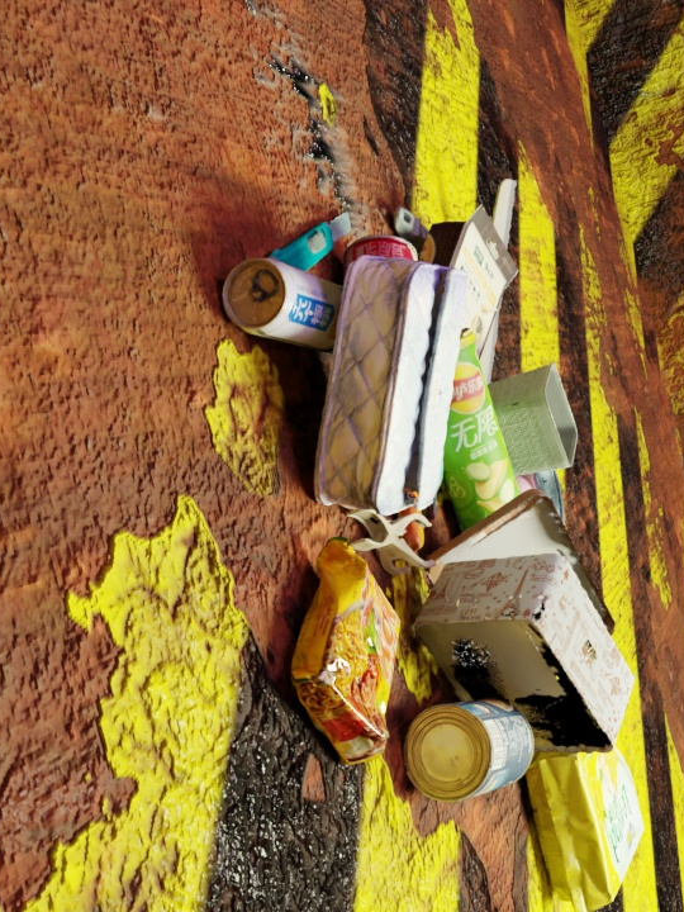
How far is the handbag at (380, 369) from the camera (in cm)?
88.0
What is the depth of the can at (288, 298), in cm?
84.4
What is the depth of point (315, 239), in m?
0.948
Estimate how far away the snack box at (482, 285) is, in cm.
120.9
